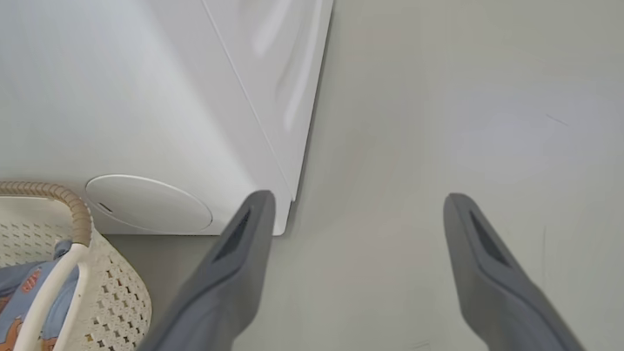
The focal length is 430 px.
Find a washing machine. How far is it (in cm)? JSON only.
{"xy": [93, 38], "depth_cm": 22.5}
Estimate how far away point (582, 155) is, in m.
0.41
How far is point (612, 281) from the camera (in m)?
0.33
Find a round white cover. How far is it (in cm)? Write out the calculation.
Pixel: (147, 202)
Edge pixels: (86, 185), (208, 226)
Apparent size = √((208 - 86)² + (226 - 185)²) = 129 px
Physical size ≈ 10.4 cm
Distance = focal length × physical size / apparent size = 430 × 10.4 / 129 = 34.7 cm
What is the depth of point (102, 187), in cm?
35.0
